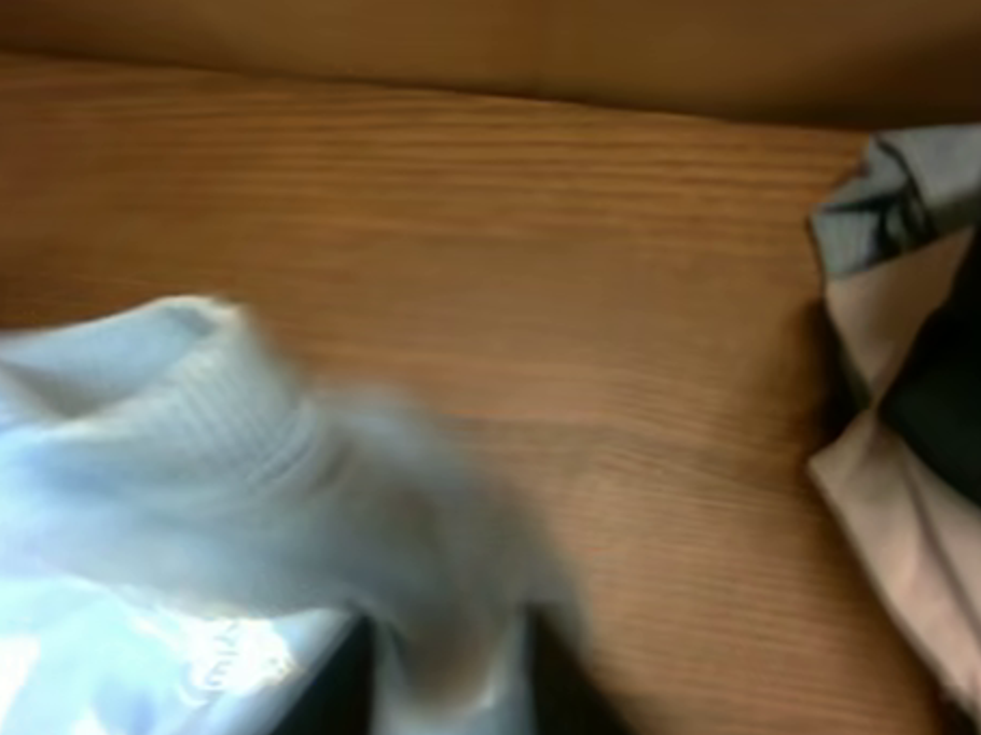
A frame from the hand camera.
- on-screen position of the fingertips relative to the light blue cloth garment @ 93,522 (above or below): below
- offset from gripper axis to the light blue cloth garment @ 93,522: left: 6.0 in and down: 4.2 in
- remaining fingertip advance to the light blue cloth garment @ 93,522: 6.7 in
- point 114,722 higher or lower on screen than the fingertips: lower
